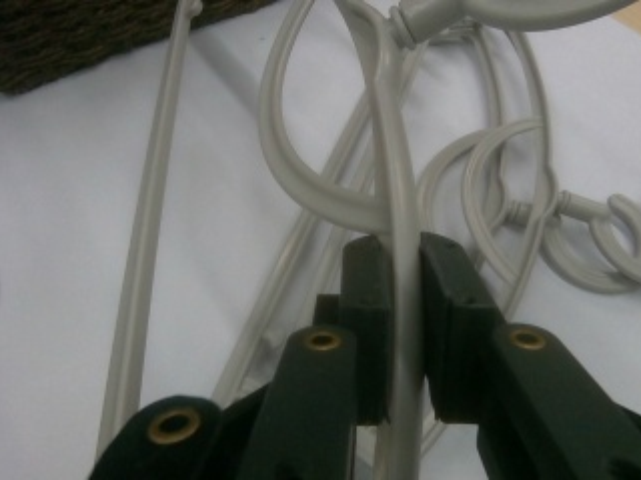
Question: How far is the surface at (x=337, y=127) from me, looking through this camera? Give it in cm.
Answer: 28.5 cm.

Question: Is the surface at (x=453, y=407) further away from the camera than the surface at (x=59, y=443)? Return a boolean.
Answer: False

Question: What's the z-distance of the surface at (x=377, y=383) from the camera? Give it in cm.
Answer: 7.6 cm.

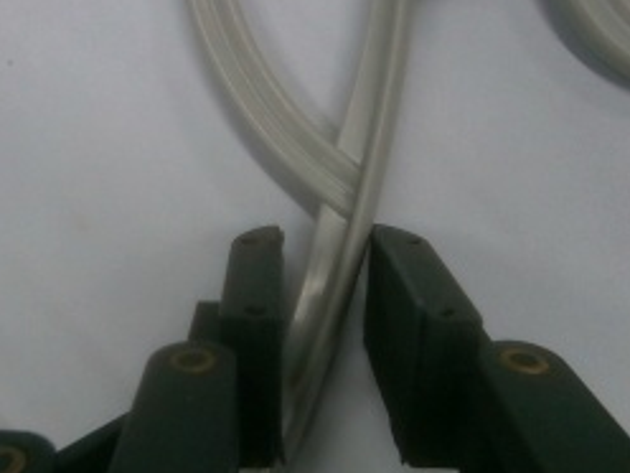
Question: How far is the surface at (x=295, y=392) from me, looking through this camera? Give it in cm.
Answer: 10.8 cm.

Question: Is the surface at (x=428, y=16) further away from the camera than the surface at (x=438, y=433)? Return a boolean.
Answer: True

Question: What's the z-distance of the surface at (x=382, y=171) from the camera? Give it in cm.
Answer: 11.1 cm.

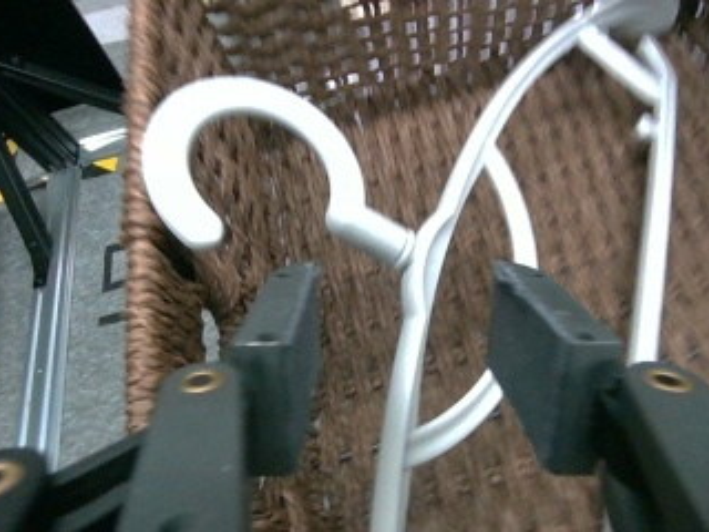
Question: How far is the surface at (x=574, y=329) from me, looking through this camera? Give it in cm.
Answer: 7.4 cm.

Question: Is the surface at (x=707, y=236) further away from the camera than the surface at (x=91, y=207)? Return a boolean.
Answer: False

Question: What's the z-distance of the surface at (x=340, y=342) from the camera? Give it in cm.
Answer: 20.9 cm.

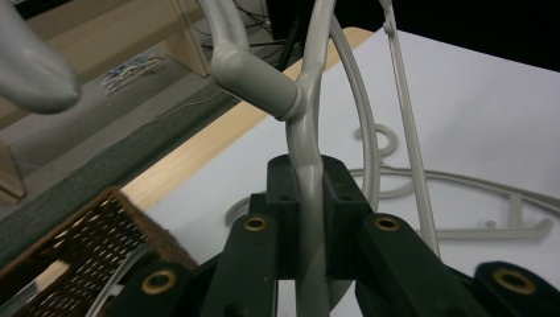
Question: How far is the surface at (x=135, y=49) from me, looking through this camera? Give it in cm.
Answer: 145.2 cm.

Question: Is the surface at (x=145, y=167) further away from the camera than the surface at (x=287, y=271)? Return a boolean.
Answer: True

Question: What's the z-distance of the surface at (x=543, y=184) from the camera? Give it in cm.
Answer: 35.5 cm.

